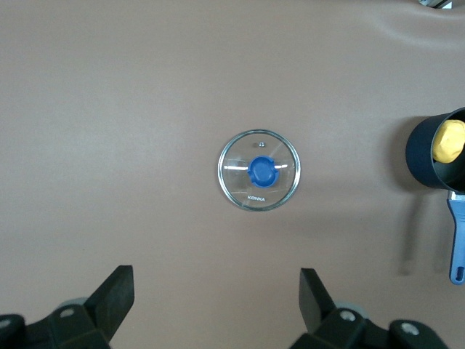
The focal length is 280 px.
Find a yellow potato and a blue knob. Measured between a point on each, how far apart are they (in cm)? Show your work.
Yellow potato: at (449, 139), depth ≈ 55.8 cm
Blue knob: at (264, 174), depth ≈ 54.5 cm
Offset across the image ≈ 38.0 cm
Depth offset = 55.8 - 54.5 = 1.3 cm
Distance = sqrt(offset across the image^2 + depth offset^2) = sqrt(38.0^2 + 1.3^2) = 38.0 cm
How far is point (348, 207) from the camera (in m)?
0.61
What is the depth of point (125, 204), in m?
0.58
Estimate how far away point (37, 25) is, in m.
0.55
